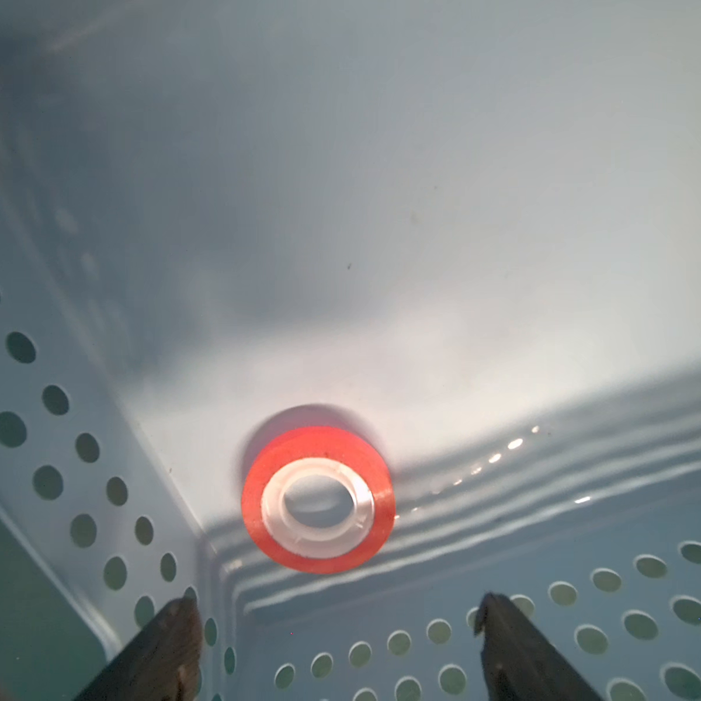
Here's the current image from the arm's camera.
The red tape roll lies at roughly 131 millimetres from the camera.
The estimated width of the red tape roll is 54 millimetres.
